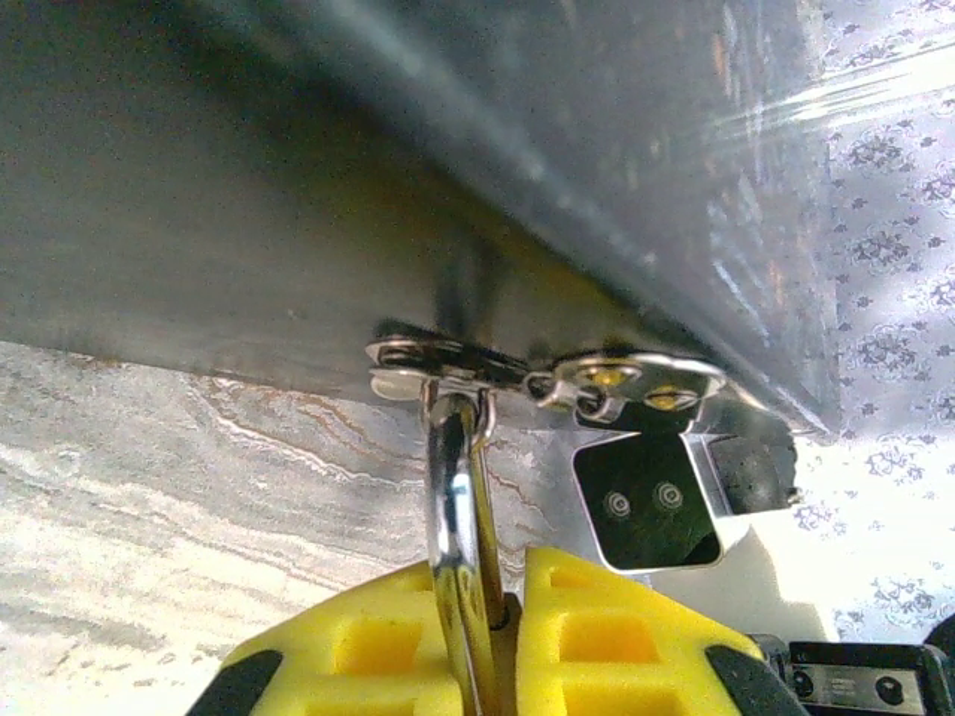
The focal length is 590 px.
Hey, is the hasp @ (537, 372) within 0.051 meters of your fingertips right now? yep
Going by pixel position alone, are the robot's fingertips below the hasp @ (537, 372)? yep
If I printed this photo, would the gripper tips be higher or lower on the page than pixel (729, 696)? higher
